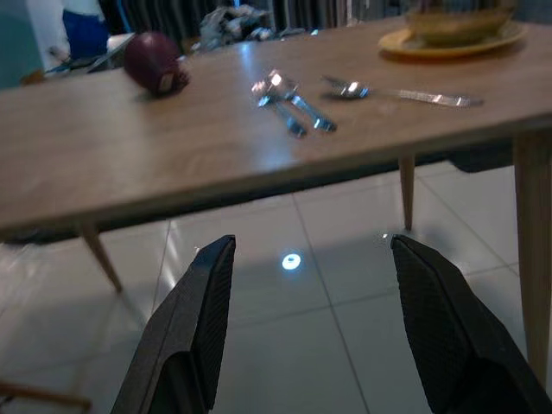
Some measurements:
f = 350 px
<question>Compute the depth of pixel (483, 113) in camera coordinates. Roughly is fine.</question>
<answer>298 mm.</answer>
<question>Compute the depth of pixel (265, 101) in camera coordinates. Roughly is fine.</question>
<answer>412 mm.</answer>
<question>Compute the depth of pixel (353, 402) in camera coordinates. Roughly is fine.</question>
<answer>797 mm.</answer>
<question>Compute the depth of pixel (198, 299) in camera coordinates. Roughly is fine.</question>
<answer>78 mm.</answer>
